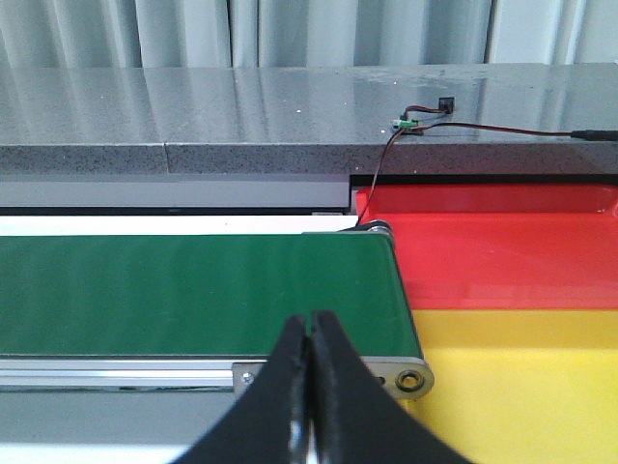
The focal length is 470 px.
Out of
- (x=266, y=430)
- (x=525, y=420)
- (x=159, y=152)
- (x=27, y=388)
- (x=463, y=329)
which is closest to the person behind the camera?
(x=266, y=430)

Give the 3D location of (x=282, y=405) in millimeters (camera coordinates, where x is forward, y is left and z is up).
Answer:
(76, 4, -29)

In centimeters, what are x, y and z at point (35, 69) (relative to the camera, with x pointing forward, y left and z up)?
(113.3, 63.9, 35.8)

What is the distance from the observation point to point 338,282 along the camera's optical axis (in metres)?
0.340

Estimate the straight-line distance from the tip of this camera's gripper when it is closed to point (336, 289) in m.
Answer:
0.218

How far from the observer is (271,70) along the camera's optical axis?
1.068 meters

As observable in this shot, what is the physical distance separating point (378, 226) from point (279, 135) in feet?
0.749

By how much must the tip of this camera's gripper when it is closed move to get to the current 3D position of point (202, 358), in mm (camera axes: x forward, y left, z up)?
(162, 63, -48)

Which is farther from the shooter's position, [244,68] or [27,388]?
[244,68]

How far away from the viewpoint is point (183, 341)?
0.950 ft

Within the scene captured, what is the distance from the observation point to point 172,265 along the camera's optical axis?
1.201ft

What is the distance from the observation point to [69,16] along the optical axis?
3.656ft

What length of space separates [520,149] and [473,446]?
1.181 ft

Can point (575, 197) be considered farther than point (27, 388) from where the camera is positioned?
Yes

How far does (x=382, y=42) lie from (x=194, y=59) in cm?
44.5

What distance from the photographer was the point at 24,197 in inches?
24.27

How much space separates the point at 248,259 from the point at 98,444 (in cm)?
15.7

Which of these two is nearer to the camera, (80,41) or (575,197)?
(575,197)

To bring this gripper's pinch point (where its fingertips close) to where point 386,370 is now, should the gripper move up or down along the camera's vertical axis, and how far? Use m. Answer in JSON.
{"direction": "down", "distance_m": 0.052}

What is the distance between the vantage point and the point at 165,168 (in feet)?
1.887

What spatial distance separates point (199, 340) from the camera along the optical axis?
28.9 cm

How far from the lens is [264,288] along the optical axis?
13.24 inches

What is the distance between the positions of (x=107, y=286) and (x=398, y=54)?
97.0 cm

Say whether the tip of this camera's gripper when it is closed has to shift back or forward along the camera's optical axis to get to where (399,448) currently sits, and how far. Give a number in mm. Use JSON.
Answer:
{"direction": "back", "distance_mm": 53}

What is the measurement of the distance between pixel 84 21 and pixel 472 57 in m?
0.916

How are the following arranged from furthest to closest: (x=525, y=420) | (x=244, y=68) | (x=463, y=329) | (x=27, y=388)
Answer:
(x=244, y=68) > (x=463, y=329) > (x=525, y=420) > (x=27, y=388)

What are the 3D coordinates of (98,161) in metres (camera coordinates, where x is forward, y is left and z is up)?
(0.574, 0.249, 0.071)
